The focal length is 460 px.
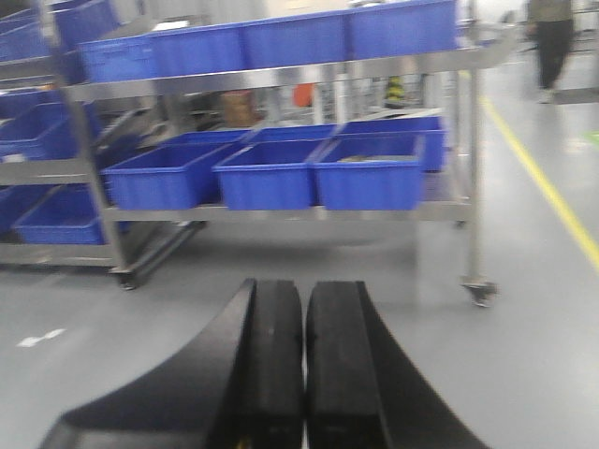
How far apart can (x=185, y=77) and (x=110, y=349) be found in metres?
1.049

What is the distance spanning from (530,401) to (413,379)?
1475 millimetres

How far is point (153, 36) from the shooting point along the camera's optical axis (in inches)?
62.14

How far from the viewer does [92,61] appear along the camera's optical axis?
169.4cm

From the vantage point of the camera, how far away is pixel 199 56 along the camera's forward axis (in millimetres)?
1572

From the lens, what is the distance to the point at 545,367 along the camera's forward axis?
1.411m

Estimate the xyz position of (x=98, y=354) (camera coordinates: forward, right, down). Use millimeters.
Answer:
(1749, -713, 562)

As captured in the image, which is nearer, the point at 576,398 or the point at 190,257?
the point at 576,398

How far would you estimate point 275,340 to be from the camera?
9.3 cm

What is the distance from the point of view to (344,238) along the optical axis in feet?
7.535

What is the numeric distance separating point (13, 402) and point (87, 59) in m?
1.221

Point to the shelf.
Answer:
(282, 79)

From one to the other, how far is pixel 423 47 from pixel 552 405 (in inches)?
41.78

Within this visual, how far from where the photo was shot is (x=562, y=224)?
2.194 metres

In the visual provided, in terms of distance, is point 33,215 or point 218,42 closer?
point 218,42

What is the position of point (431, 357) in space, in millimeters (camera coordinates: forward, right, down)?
(1496, 458, 494)

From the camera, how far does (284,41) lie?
4.778 feet

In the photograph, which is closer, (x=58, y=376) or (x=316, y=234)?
(x=58, y=376)
